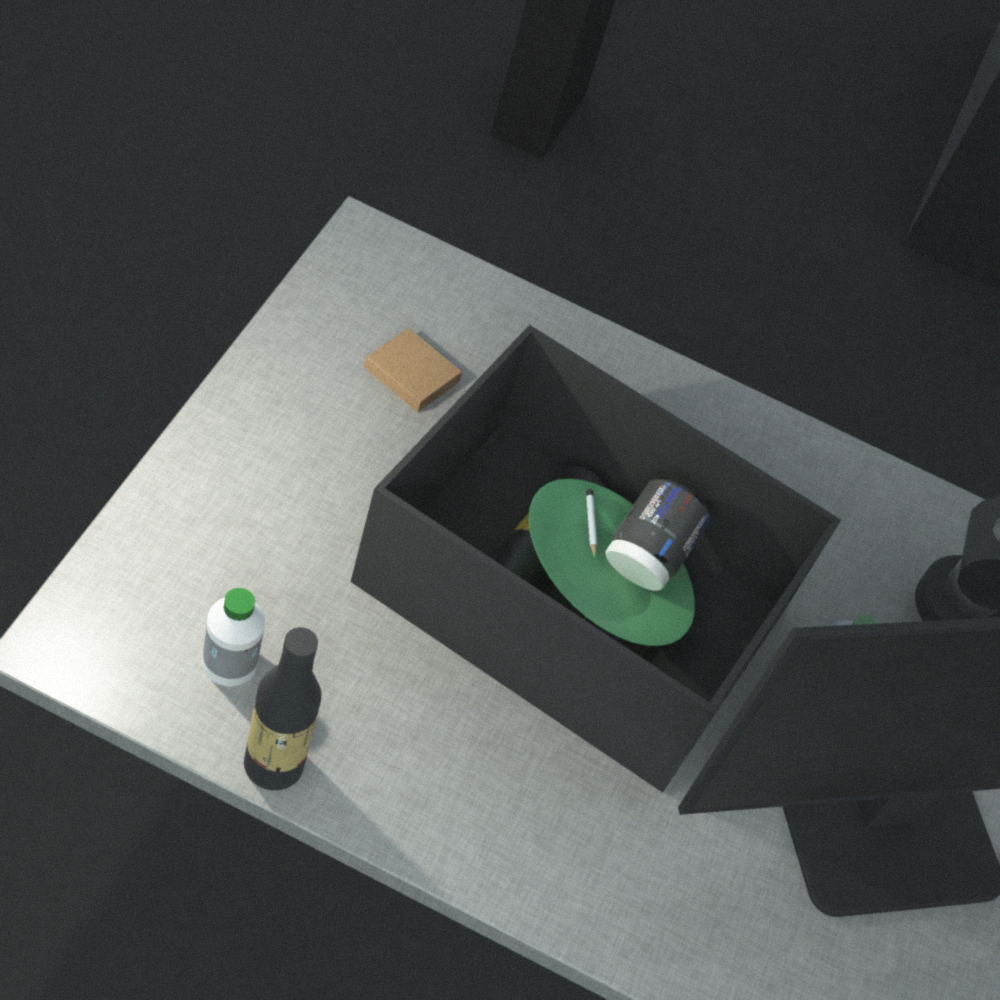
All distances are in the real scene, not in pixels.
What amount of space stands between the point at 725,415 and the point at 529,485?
0.951ft

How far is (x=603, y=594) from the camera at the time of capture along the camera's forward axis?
73.05 inches

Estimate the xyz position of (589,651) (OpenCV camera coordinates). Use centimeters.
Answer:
(8.8, 14.9, 171.4)

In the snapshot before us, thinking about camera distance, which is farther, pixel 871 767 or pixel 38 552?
pixel 38 552

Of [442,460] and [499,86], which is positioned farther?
[499,86]

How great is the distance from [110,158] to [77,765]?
1.252 metres

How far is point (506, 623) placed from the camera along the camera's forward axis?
1761 millimetres

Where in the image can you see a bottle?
(284,715)

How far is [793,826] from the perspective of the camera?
5.895 ft

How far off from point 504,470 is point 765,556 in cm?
31.4

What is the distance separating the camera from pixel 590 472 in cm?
195.1

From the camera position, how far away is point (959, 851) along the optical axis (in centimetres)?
182.1

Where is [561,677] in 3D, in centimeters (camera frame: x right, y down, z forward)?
(6.2, 18.0, 176.8)

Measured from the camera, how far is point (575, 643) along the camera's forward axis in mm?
1718

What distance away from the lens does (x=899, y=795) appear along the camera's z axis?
173.6 cm

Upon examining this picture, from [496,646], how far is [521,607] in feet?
0.278

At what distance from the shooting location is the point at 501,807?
5.743 ft

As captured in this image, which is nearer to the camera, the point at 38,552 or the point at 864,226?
the point at 38,552
